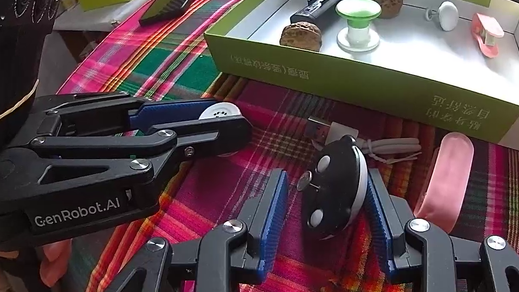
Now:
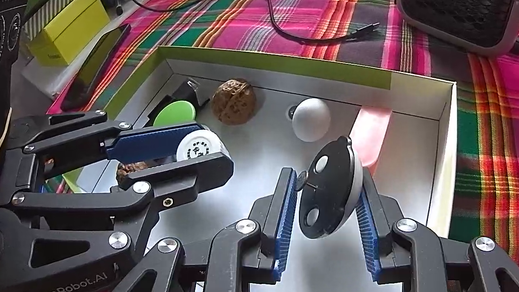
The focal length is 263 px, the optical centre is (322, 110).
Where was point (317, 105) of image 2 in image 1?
[452, 5]
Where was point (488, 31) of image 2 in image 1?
out of view
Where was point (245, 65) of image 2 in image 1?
out of view
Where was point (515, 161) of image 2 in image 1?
out of view
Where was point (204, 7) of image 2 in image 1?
out of view
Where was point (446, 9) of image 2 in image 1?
out of view
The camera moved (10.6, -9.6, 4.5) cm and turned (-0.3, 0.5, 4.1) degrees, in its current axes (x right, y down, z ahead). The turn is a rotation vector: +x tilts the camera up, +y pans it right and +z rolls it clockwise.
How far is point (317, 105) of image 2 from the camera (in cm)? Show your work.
Same point in image 1: (452, 5)
Lens distortion: too large to triangulate
Estimated depth ≈ 14.7 cm
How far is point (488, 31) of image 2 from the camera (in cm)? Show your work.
Same point in image 1: out of view, so can't triangulate
Estimated depth ≈ 16.6 cm
